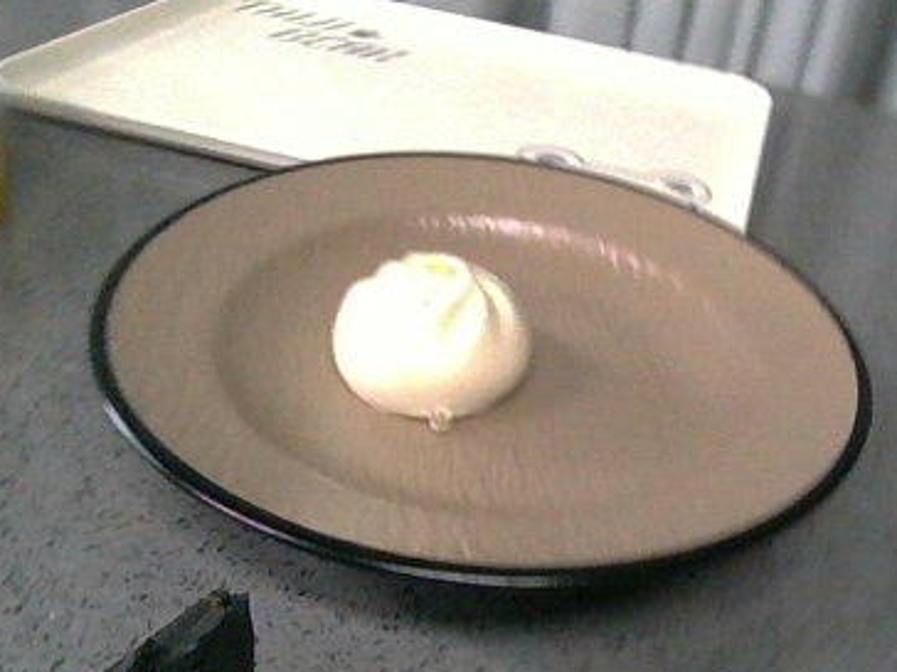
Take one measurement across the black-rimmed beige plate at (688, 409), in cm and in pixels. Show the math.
Actual size ≈ 20.8 cm
Edges: (93, 319), (865, 420)
Apparent size = √((865 − 93)² + (420 − 319)²) = 779 px
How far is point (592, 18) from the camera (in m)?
0.705
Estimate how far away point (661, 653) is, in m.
0.256
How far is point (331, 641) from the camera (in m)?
0.246
